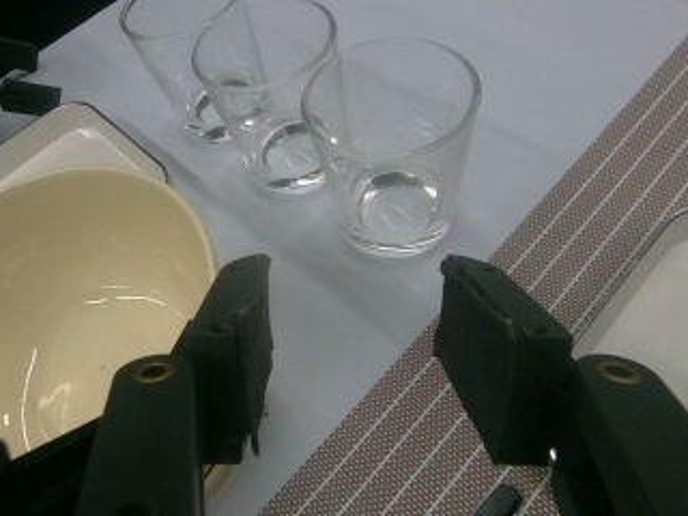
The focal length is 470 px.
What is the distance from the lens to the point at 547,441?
3.03 inches

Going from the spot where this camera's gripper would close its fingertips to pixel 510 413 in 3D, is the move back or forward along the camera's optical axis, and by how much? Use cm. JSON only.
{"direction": "back", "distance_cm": 3.7}

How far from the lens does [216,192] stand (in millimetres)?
292

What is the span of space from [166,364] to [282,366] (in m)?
0.164

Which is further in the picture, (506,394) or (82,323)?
(82,323)

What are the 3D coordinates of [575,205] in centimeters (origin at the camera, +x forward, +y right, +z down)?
(25.3, 12.1, -2.8)

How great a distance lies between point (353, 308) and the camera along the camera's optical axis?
0.239 metres

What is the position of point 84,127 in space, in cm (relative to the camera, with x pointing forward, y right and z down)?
(33.0, -19.0, -9.5)

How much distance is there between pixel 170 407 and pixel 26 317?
16.3 centimetres

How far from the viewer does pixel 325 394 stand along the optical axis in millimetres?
218

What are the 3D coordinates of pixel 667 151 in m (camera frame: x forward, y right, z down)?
(0.262, 0.174, -0.057)

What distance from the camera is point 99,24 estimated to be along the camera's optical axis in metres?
0.417

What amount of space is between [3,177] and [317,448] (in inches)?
11.54

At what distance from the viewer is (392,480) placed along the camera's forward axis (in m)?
0.196

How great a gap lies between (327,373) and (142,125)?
0.776 ft

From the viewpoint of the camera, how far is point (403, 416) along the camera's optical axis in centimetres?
20.9

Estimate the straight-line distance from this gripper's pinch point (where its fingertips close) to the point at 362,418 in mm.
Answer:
118

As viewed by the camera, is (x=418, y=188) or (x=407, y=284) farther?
(x=407, y=284)

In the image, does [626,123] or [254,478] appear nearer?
[254,478]

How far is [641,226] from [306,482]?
0.204 m

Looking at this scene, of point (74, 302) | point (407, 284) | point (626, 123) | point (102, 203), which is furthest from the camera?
point (626, 123)

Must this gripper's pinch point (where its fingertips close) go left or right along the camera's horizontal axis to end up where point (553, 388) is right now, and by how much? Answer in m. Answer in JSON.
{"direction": "right", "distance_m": 0.031}

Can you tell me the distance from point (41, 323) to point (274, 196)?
0.144 m

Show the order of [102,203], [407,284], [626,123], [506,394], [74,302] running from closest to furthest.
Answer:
1. [506,394]
2. [102,203]
3. [74,302]
4. [407,284]
5. [626,123]

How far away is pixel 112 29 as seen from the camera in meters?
0.411

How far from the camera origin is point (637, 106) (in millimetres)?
281

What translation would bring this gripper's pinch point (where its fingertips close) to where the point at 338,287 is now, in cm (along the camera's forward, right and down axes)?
(13.4, -0.5, 0.9)
